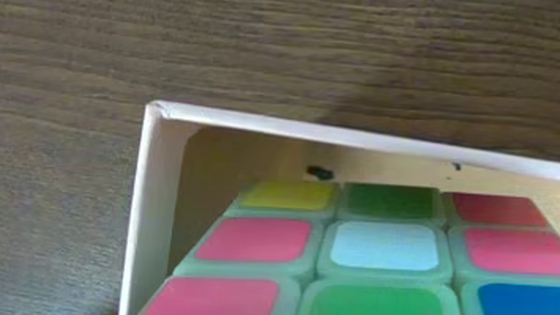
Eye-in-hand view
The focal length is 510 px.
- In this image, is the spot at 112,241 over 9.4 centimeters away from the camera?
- yes
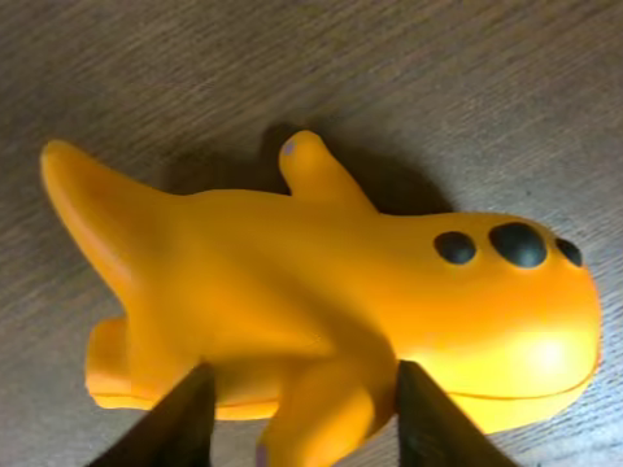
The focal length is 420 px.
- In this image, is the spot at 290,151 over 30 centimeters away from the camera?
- no
